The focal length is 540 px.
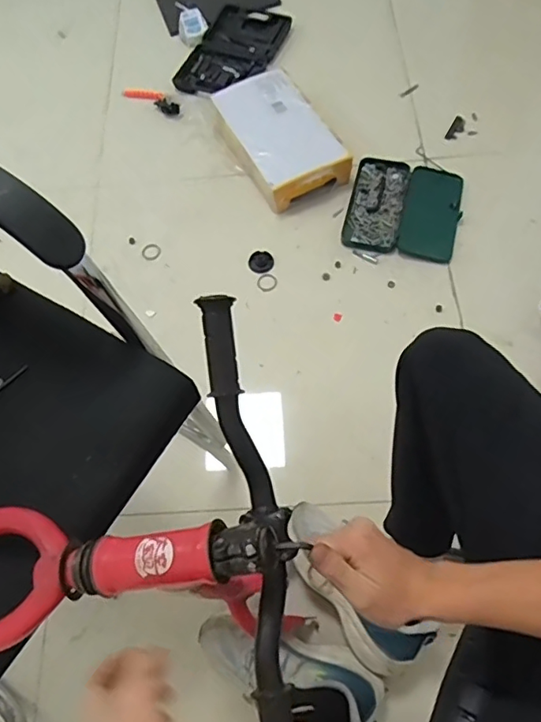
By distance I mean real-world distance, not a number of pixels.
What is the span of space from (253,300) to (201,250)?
0.18 m

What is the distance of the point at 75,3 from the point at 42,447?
157.7cm

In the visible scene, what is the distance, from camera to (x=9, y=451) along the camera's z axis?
0.56 m

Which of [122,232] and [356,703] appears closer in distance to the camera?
[356,703]

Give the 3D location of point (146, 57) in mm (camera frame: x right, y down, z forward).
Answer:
(-337, -822, 1475)

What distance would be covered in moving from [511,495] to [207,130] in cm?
114.5

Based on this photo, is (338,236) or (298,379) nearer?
(298,379)

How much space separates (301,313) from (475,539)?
0.68 meters

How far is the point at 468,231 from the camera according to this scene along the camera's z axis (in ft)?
4.03

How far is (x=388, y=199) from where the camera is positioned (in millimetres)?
1239

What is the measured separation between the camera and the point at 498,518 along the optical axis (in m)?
0.53

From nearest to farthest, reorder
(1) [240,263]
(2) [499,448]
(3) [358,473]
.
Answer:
1. (2) [499,448]
2. (3) [358,473]
3. (1) [240,263]

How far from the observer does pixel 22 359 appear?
2.021 ft

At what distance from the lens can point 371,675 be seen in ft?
2.60

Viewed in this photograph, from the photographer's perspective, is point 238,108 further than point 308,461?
Yes

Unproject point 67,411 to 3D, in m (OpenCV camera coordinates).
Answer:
(-0.222, 0.055, 0.590)

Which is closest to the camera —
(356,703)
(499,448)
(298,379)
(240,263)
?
(499,448)

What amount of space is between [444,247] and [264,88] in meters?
0.56

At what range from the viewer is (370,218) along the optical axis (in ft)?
4.04

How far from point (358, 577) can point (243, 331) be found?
0.74 m

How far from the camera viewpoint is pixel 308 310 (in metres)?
1.16

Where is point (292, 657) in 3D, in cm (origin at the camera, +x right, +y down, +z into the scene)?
(3.3, 43.5, 79.7)

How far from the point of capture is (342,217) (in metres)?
1.24
